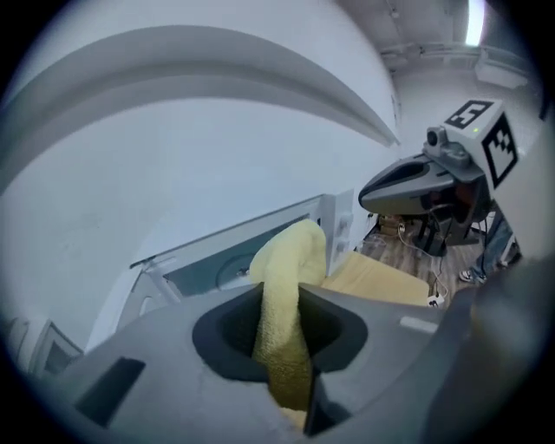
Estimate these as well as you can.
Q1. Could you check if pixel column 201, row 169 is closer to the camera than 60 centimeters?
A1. yes

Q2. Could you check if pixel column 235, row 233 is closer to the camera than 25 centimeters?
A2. yes

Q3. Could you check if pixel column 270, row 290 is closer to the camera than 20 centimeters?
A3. yes

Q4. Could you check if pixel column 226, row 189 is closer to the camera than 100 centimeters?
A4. yes

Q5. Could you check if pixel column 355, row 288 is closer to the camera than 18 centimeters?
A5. no

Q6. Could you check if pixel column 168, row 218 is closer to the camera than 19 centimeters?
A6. no

